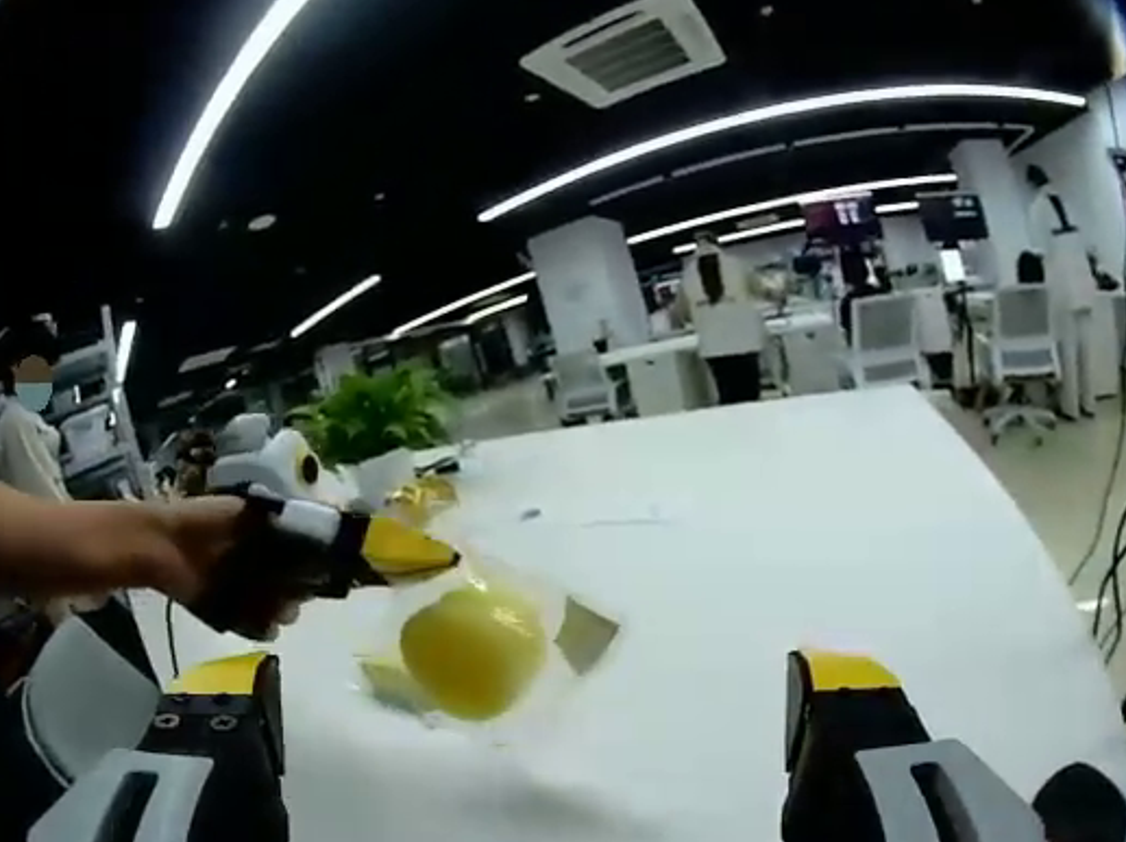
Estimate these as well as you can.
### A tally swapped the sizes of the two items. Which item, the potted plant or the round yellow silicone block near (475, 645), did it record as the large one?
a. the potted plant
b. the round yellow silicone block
b

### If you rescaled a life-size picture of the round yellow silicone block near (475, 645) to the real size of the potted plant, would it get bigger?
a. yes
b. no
a

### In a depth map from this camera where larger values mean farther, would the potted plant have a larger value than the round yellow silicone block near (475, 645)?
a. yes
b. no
a

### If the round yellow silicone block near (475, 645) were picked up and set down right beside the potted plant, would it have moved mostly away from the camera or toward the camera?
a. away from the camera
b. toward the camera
a

